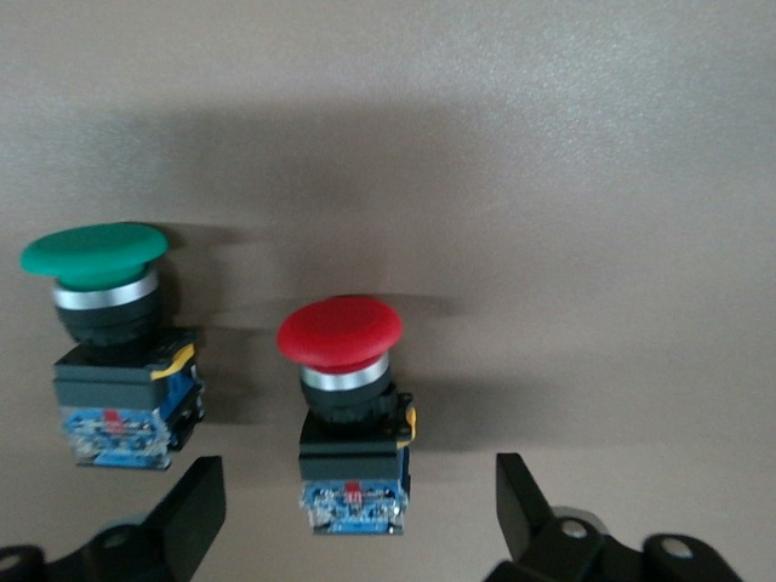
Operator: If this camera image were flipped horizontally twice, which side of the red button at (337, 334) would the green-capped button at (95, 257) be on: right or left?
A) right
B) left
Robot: B
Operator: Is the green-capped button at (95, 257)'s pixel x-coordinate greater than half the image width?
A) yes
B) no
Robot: B
